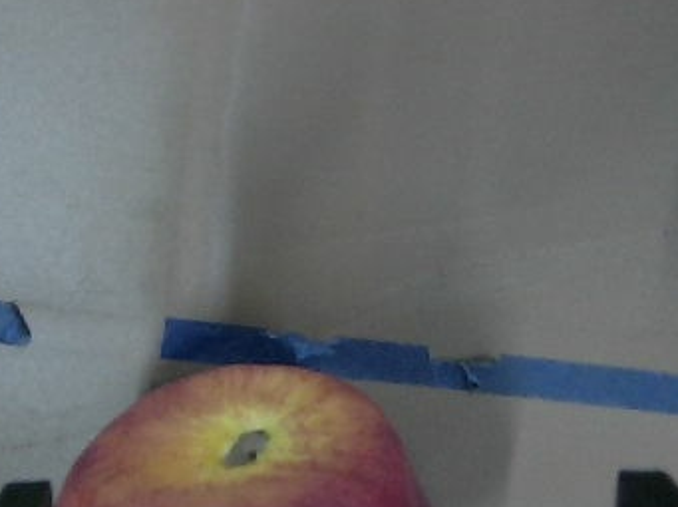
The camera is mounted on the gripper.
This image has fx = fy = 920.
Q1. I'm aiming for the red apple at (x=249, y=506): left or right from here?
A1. The answer is left.

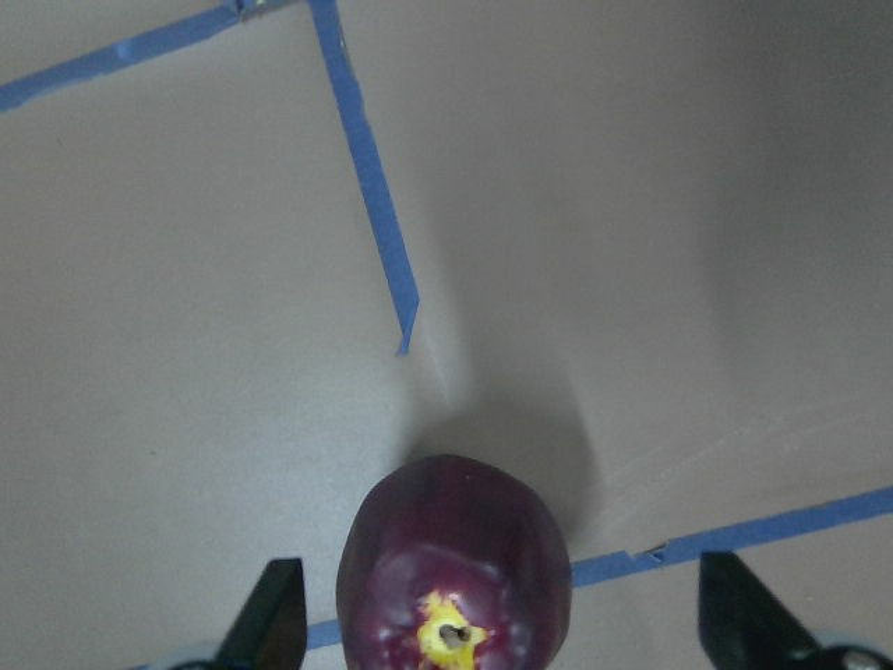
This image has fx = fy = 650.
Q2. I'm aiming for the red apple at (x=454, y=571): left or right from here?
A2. The answer is left.

